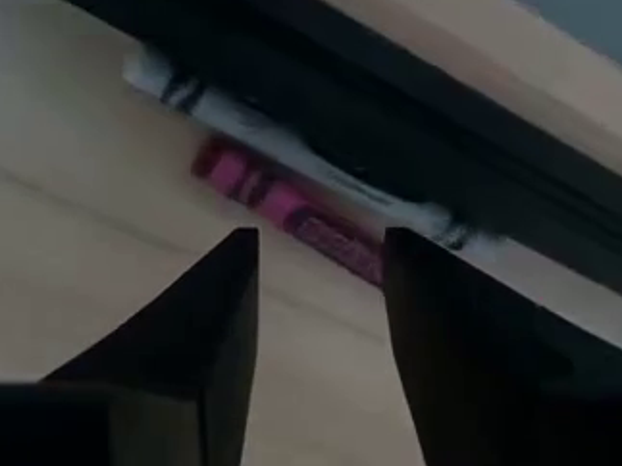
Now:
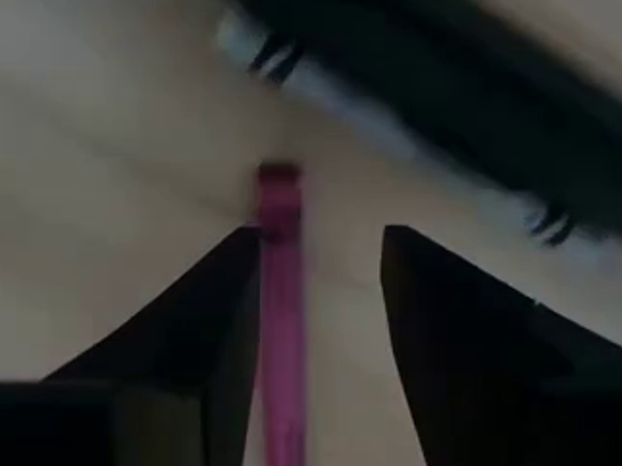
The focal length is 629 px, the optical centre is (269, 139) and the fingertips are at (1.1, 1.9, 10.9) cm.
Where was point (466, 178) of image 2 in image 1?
[371, 193]
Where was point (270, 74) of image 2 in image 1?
[177, 106]
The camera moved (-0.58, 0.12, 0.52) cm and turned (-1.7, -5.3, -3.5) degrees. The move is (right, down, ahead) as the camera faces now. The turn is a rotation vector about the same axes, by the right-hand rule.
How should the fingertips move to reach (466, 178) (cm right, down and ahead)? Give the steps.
In image 1: (371, 193)
Lens distortion: small
With the camera's turn undone = (371, 193) rotated by (1.7, 5.3, 3.5) degrees = (428, 183)
Disparity in x = 428 - 466 = -38 px
Pixels from centre = 428 - 269 = 159 px
Depth = (focal length × move right - pixels from centre × move ahead) / disparity = (629 × (-0.58) - 159 × 0.52) / (-38) = (-364.82 - 82.68) / (-38) = -447.5 / (-38) = 11.8 cm
Right of the camera = (x - centre x) × depth / focal length = (466 - 269) × 11.8 / 629 = 3.7 cm
Down from the camera = (y - centre y) × depth / focal length = (178 - 139) × 11.8 / 629 = 0.7 cm
From the fingertips = (right, down, depth) - fingertips = (3.7, 0.7, 11.8) - (1.1, 1.9, 10.9) = (2.6, -1.2, 0.9) cm
Would the fingertips close on that exact spot? maybe
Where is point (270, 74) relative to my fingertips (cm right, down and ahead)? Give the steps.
In image 1: (177, 106)
Lens distortion: small
With the camera's turn undone = (177, 106) rotated by (1.7, 5.3, 3.5) degrees = (238, 84)
Disparity in x = 238 - 270 = -32 px
Pixels from centre = 238 - 269 = -31 px
Depth = (focal length × move right - pixels from centre × move ahead) / disparity = (629 × (-0.58) - (-31) × 0.52) / (-32) = (-364.82 - (-16.12)) / (-32) = -348.7 / (-32) = 10.9 cm
Right of the camera = (x - centre x) × depth / focal length = (270 - 269) × 10.9 / 629 = 0.0 cm
Down from the camera = (y - centre y) × depth / focal length = (74 - 139) × 10.9 / 629 = -1.1 cm
From the fingertips = (right, down, depth) - fingertips = (0.0, -1.1, 10.9) - (1.1, 1.9, 10.9) = (-1.1, -3.0, 0.0) cm
Would the fingertips close on that exact spot? no
